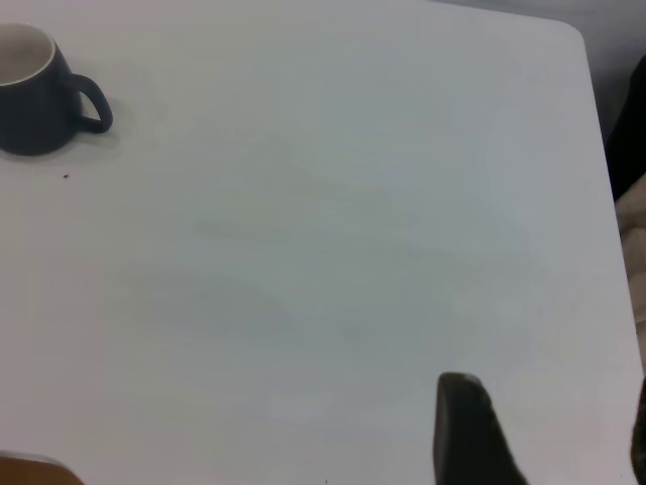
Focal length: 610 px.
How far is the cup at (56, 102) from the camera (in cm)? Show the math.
Actual size ≈ 9.7 cm
Endpoints: (56, 44), (56, 149)
Size in pixels = 149 - 44 = 105 px
Distance from the camera = focal length × actual size / size in pixels = 610 × 9.7 / 105 = 56.4 cm
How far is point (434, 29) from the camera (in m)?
0.707
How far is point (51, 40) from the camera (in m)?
0.510
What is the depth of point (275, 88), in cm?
63.7
